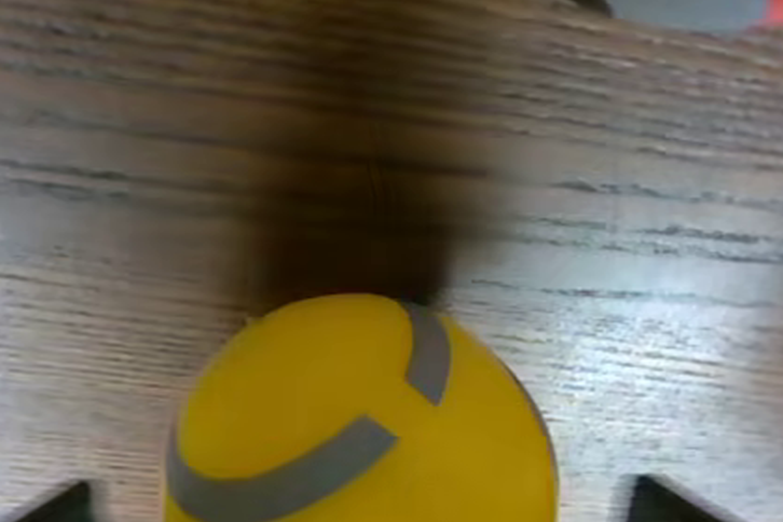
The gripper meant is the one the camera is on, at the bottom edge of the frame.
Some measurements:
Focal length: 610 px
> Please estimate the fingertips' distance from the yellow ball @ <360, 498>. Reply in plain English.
The yellow ball @ <360, 498> lies roughly 3.0 cm from the fingertips.
